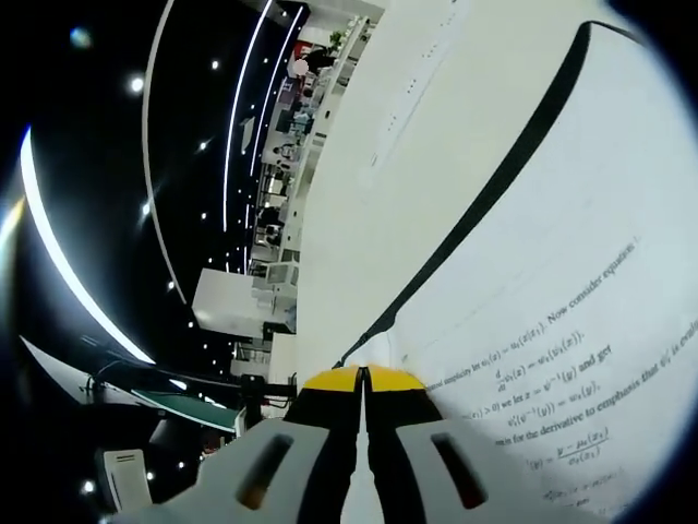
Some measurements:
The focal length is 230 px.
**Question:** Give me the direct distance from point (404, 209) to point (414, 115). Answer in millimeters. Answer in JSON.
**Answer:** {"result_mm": 80}

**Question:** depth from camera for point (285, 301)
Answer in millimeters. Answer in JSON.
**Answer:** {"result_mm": 3759}

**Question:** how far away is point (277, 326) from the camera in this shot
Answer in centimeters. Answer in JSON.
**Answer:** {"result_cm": 410.0}

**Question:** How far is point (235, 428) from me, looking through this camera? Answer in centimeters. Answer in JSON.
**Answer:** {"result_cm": 31.1}

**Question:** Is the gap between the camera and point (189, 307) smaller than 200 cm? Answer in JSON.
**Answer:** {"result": false}

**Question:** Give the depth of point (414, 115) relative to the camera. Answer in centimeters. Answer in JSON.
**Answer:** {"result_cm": 14.6}

